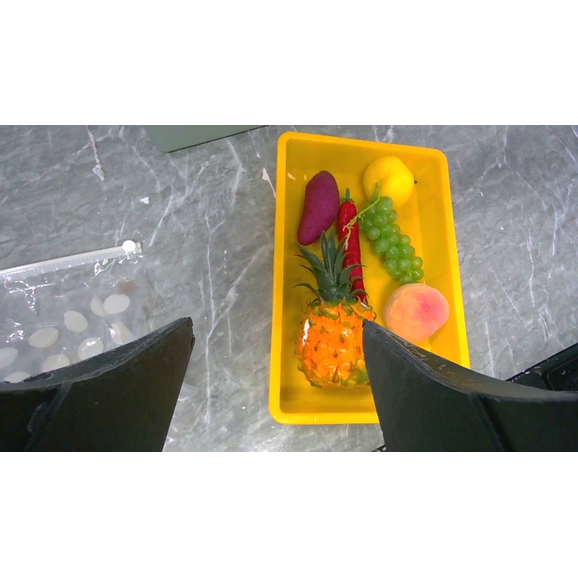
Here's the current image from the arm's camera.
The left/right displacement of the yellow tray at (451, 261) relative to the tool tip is 22cm to the right.
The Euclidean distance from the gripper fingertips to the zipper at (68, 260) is 37cm.
